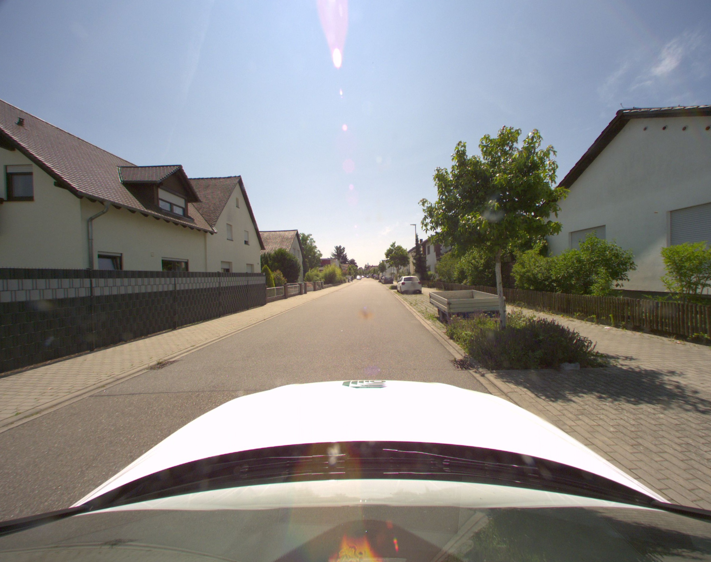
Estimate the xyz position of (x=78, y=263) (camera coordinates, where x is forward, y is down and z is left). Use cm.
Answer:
(887, -53, 941)

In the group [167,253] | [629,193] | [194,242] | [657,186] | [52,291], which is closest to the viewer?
[52,291]

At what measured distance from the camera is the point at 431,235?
622cm

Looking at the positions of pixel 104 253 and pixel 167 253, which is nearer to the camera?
pixel 104 253

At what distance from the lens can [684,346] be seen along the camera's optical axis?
16.4 feet

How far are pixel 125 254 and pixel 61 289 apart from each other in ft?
19.6

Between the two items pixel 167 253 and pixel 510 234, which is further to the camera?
pixel 167 253

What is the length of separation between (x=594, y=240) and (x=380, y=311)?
9.24 meters

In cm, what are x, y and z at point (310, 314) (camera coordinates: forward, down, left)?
(1123, 146, 210)

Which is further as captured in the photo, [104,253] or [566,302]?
[104,253]

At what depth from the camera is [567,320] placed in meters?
7.78

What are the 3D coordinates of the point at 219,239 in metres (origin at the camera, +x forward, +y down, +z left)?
(17.46, -2.60, 9.22)

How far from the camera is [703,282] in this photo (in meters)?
6.29

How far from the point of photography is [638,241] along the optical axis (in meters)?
9.11

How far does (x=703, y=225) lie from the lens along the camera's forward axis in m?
7.36

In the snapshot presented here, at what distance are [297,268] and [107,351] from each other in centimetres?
2502

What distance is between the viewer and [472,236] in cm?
565

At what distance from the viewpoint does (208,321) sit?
9886 mm

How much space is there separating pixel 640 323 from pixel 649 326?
0.63ft

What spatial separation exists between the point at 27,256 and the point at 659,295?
815 inches

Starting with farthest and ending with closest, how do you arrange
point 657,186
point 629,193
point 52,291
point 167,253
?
point 167,253 > point 629,193 > point 657,186 > point 52,291

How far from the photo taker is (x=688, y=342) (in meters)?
5.18

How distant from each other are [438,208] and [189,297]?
8692 millimetres
